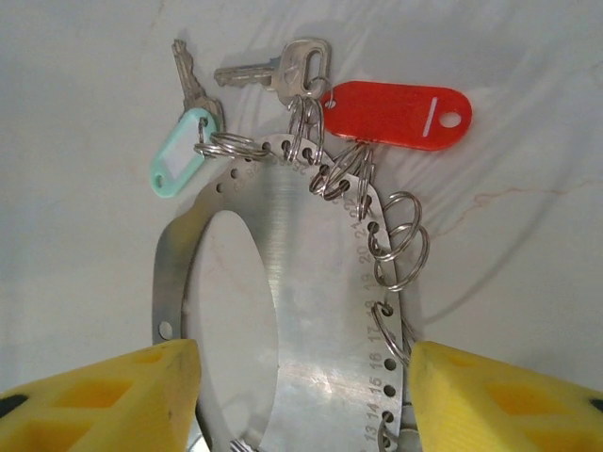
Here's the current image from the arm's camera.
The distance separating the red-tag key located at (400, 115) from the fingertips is 7.9 centimetres.
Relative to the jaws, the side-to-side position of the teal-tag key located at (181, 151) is 5.7 centimetres to the left.
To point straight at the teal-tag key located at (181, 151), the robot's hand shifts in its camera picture up.
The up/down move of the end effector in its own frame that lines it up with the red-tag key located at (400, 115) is 5.1 centimetres up.
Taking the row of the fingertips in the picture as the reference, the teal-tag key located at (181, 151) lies above it.
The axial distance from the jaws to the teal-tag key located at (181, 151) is 9.9 centimetres.
